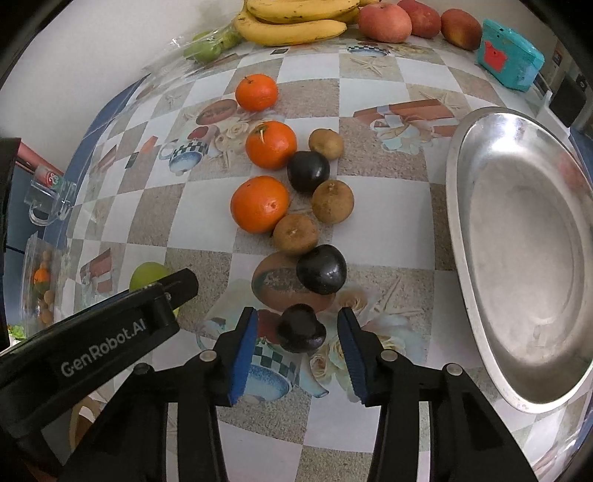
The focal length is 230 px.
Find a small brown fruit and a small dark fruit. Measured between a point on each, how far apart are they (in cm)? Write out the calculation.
Small brown fruit: pixel (332, 201), depth ~ 11.9 cm
Small dark fruit: pixel (301, 333), depth ~ 11.1 cm
Gap across the image ~ 7.1 cm
Depth gap = 11.9 - 11.1 = 0.8 cm
Straight-line distance = sqrt(gap across the image**2 + depth gap**2) = sqrt(7.1**2 + 0.8**2) = 7.1 cm
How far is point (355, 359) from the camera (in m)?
0.079
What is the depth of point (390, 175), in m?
0.138
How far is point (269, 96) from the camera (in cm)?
16.2
